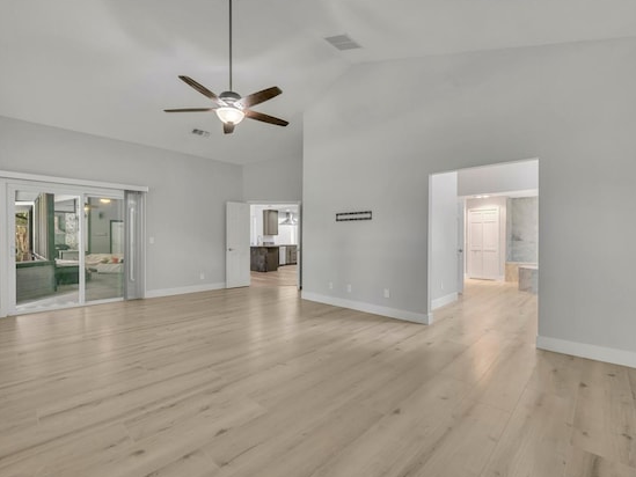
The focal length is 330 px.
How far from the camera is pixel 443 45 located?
14.1 ft

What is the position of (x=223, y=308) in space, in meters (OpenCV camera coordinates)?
(-1.71, 1.26, 5.93)

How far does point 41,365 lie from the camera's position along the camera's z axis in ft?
10.8

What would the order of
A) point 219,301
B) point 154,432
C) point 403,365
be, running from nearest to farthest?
1. point 154,432
2. point 403,365
3. point 219,301

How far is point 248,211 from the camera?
8.62 metres

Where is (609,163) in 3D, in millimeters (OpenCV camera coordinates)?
(2972, -760, 3410)

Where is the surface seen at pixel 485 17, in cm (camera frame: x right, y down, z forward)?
(177, -233, 352)

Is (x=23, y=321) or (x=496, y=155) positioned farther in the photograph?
(x=23, y=321)

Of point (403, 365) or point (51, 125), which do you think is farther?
point (51, 125)

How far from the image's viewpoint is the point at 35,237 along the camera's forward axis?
5641 mm

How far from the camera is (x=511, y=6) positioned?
325 cm

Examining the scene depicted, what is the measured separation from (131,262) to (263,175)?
3664 mm

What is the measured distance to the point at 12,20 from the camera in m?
3.51

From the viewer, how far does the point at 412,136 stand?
16.1 feet

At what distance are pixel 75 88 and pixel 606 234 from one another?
7.04 meters

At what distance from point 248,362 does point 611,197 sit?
406 cm

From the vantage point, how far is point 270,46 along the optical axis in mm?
4520

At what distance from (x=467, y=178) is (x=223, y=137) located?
20.3ft

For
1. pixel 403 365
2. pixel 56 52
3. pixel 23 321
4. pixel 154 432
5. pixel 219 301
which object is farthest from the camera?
pixel 219 301

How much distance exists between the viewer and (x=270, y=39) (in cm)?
438

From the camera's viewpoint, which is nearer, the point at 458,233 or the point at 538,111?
the point at 538,111

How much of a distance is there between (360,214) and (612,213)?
3.17 m

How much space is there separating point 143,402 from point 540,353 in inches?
155
